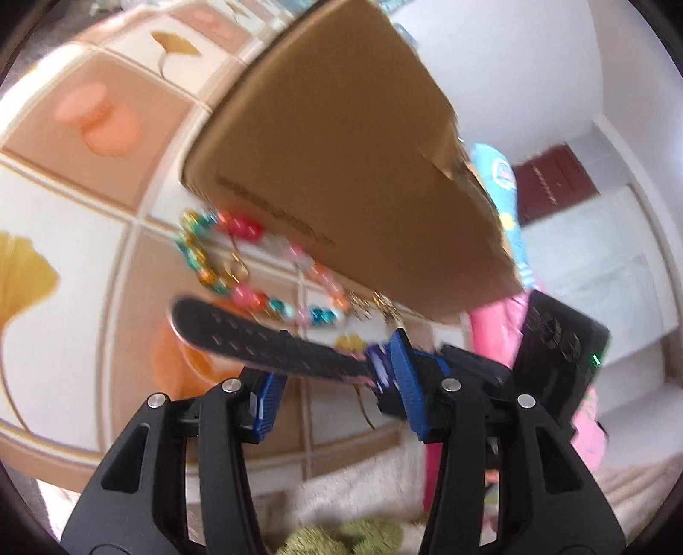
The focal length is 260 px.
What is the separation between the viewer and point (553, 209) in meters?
2.166

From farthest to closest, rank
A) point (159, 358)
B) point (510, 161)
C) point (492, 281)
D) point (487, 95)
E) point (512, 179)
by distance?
1. point (510, 161)
2. point (487, 95)
3. point (512, 179)
4. point (492, 281)
5. point (159, 358)

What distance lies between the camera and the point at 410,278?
21.4cm

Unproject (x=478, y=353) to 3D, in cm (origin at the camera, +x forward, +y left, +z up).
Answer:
(40.7, -24.1, -14.5)

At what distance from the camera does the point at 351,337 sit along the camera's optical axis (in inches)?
7.08

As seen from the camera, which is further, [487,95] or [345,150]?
[487,95]

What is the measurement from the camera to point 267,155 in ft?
0.358

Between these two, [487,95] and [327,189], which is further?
[487,95]

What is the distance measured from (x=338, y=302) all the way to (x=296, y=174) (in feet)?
0.310

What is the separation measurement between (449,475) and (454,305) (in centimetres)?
24.9

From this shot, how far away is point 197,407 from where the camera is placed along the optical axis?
0.210ft

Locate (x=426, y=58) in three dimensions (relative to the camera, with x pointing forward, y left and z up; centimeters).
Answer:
(147.6, -65.6, 168.1)

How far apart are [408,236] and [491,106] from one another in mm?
2682

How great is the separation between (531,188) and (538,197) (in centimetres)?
14.7

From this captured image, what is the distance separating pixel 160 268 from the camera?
9.3 centimetres

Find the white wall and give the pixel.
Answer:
(512, 64)

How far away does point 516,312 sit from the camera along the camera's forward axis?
2.139 ft

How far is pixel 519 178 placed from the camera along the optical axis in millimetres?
2508

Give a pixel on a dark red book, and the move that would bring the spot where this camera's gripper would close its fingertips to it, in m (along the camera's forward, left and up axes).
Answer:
(555, 179), offset (2.049, -2.488, 1.123)
